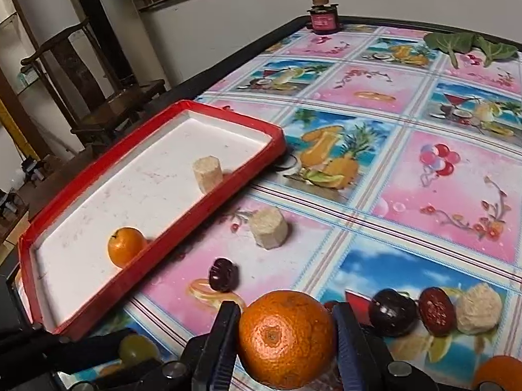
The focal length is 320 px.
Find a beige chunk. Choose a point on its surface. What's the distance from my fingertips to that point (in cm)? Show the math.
Where the fingertips would meet: at (286, 316), depth ≈ 12.9 cm
Beige chunk: at (268, 225), depth ≈ 23.1 cm
Ahead = object depth - fingertip depth = 23.1 - 12.9 = 10.2 cm
Right of the fingertips ≈ -1.2 cm
Down from the fingertips ≈ -4.0 cm
Distance = sqrt(ahead^2 + right^2 + down^2) = sqrt(10.2^2 + (-1.2)^2 + (-4.0)^2) = 11.0 cm
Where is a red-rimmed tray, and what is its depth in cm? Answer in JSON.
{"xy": [143, 186], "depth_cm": 33.3}
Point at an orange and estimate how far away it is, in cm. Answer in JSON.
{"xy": [285, 331], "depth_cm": 9.9}
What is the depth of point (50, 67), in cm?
117.2
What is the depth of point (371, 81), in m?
0.386
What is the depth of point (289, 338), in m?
0.098
